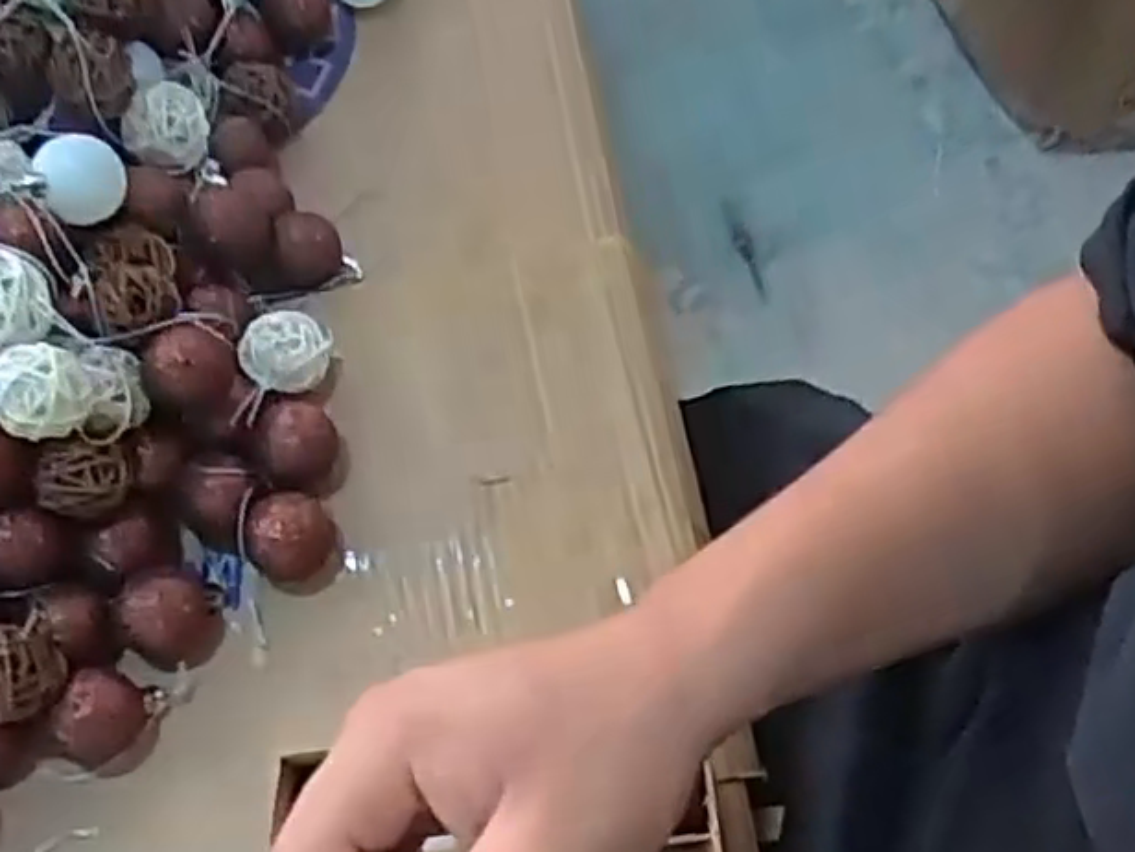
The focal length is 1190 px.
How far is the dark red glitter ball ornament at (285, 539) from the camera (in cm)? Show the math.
Edges: (243, 538), (338, 538)
Actual size ≈ 4.1 cm
Size in pixels = 338 − 243 = 95 px
Distance = focal length × actual size / size in pixels = 1190 × 4.1 / 95 = 51.4 cm
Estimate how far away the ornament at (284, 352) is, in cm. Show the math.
Edges: (237, 351), (333, 351)
Actual size ≈ 4.5 cm
Size in pixels = 333 − 237 = 96 px
Distance = focal length × actual size / size in pixels = 1190 × 4.5 / 96 = 55.8 cm
